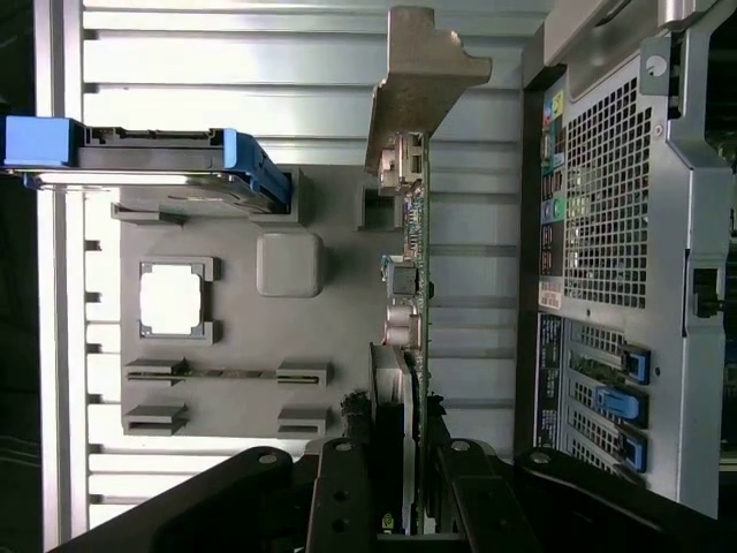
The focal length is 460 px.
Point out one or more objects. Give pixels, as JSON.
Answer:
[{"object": "gpu", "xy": [417, 264]}]

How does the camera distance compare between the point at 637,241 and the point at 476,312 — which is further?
the point at 476,312

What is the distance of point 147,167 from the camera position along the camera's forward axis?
0.19m

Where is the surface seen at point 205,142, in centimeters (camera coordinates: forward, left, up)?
(19.0, 6.8, 5.9)

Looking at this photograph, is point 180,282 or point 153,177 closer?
point 153,177

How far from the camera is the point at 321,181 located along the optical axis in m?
0.34

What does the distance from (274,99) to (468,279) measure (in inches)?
7.87

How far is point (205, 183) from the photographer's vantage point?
19.8cm

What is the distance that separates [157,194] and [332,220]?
0.14 m

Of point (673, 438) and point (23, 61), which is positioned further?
point (23, 61)

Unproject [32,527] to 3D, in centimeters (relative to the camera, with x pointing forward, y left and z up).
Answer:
(123.8, 92.3, -67.5)

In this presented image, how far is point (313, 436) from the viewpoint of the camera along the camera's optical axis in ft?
1.06

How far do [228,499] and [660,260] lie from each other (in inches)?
7.68

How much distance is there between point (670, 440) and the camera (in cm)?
18.8

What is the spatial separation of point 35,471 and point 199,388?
49.45 inches

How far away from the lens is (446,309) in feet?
1.14

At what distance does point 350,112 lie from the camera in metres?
0.34

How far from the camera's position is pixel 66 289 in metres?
0.35
